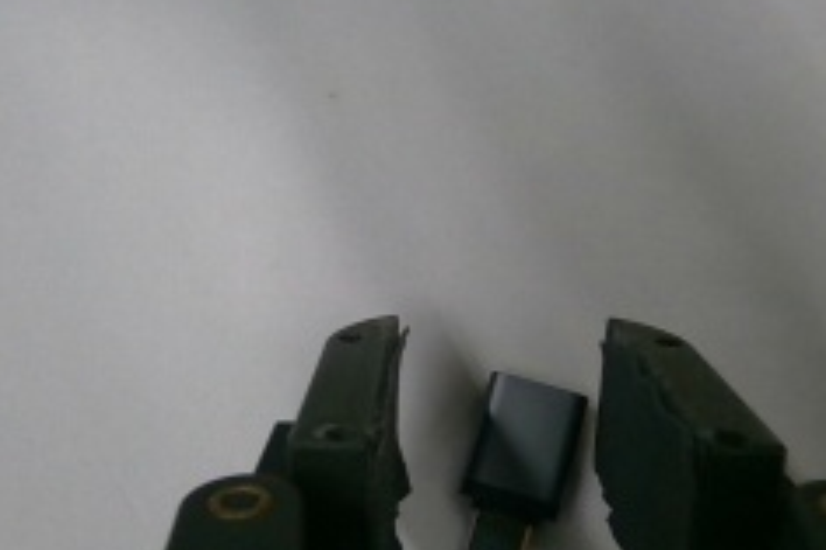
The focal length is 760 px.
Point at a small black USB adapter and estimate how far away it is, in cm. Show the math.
Position in the image: (523, 457)
Endpoints: (471, 462), (562, 487)
Apparent span = √((562 − 471)² + (487 − 462)²) = 94 px
Real span ≈ 1.3 cm
Depth = focal length × real span ÷ apparent span = 760 × 1.3 ÷ 94 = 10.5 cm
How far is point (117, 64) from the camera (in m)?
0.14
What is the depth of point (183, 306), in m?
0.12
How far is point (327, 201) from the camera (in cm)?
12.8
